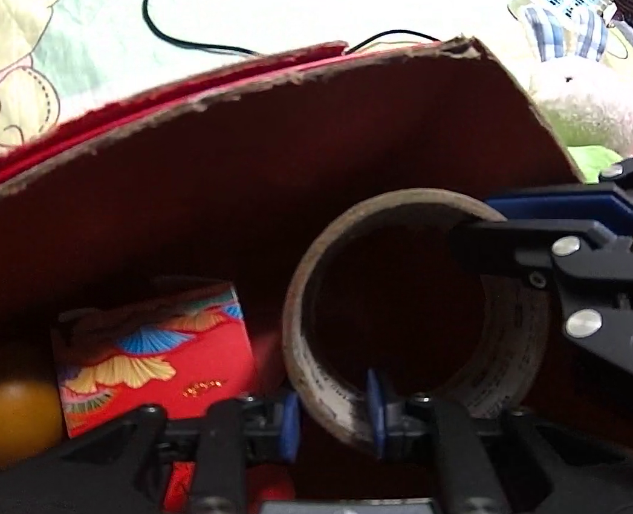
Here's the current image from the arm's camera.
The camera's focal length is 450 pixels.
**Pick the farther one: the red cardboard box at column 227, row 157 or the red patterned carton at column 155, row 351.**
The red patterned carton, by depth.

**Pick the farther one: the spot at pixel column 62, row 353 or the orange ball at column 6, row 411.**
The spot at pixel column 62, row 353, by depth.

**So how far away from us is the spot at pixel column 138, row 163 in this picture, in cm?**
Close to 11.9 centimeters.

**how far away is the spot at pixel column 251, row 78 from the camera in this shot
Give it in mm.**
121 millimeters or so.

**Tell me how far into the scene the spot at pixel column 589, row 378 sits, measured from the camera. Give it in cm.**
7.3 centimeters from the camera.

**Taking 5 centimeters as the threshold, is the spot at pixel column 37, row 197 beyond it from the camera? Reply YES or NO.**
YES

